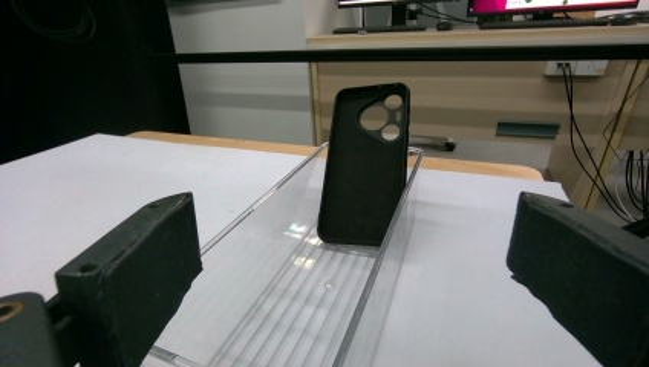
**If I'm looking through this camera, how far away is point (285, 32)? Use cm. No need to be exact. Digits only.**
147

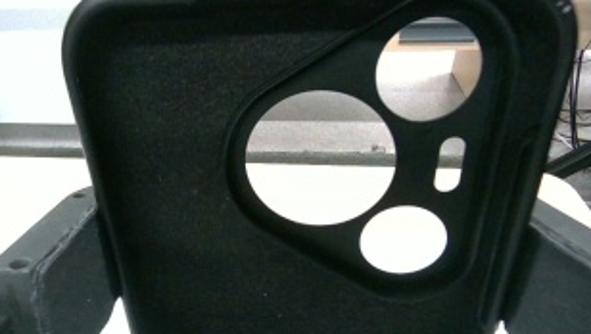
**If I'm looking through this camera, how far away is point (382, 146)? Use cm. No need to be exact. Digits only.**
146

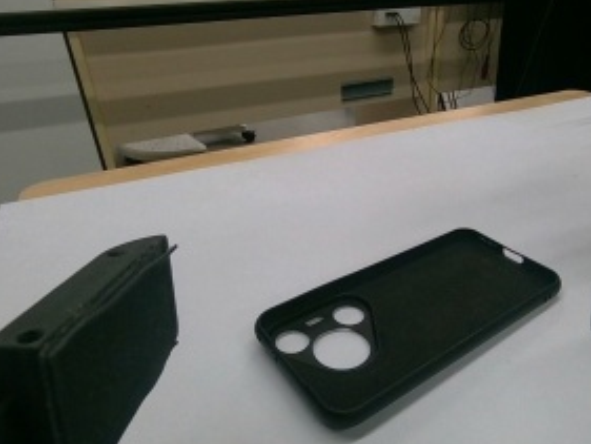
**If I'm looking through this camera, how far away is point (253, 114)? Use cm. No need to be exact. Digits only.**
154

